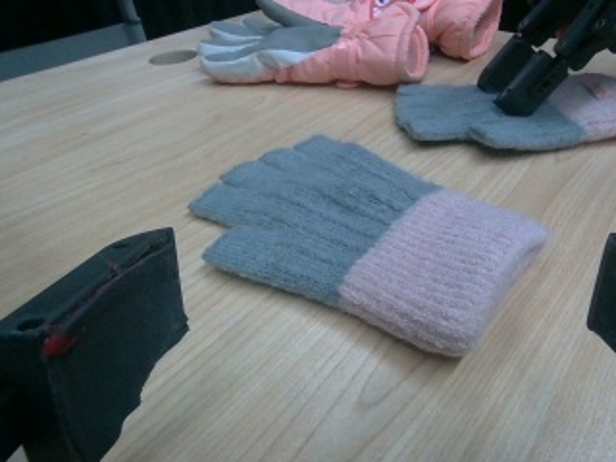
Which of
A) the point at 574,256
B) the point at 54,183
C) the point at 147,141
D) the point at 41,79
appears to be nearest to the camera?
the point at 574,256

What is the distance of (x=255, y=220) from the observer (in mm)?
203

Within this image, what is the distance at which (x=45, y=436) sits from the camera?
6.4 cm

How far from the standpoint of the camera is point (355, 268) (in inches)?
6.39

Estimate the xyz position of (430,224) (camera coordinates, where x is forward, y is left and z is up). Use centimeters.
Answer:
(16.8, -5.0, 0.3)

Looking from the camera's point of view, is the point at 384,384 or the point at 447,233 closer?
the point at 384,384

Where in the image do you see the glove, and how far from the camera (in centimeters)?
(372,239), 17.5 centimeters

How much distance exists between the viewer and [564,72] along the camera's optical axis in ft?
0.771

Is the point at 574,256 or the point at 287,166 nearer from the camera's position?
the point at 574,256

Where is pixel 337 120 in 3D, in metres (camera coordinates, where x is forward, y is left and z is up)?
(0.296, -0.022, 0.079)

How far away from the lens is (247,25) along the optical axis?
0.404 meters

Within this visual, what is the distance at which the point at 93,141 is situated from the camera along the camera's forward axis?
0.306m

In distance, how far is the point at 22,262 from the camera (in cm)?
20.8

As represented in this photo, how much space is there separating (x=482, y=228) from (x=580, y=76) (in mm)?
201

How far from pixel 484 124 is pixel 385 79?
100mm

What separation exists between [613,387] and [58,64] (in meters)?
1.620

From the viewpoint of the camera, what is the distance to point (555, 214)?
19.4 cm

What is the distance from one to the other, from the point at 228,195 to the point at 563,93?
226mm
